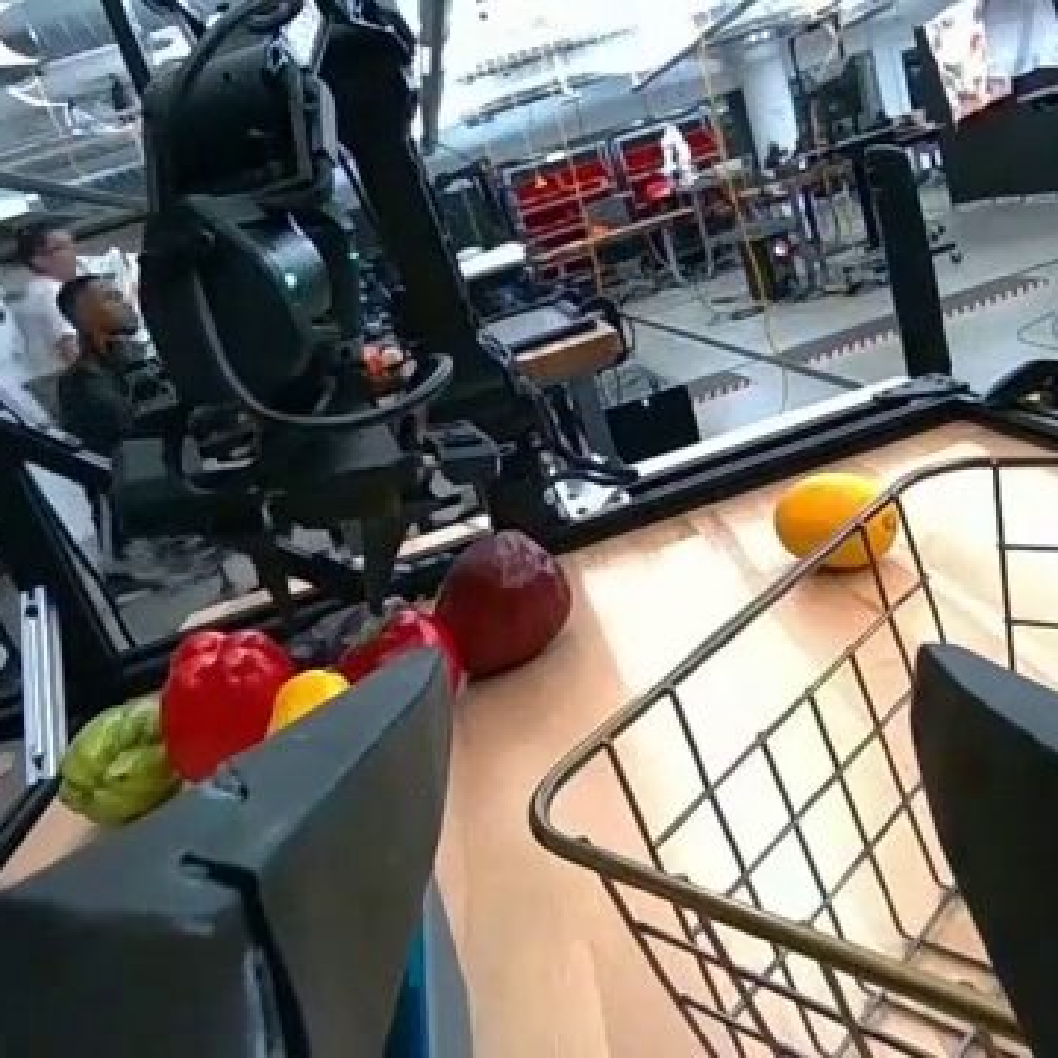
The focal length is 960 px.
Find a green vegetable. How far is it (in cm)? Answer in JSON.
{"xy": [119, 780], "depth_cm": 52.2}
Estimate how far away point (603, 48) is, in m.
4.50
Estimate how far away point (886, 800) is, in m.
0.37
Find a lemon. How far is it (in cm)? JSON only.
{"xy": [824, 498], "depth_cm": 57.3}
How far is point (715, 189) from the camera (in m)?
4.72
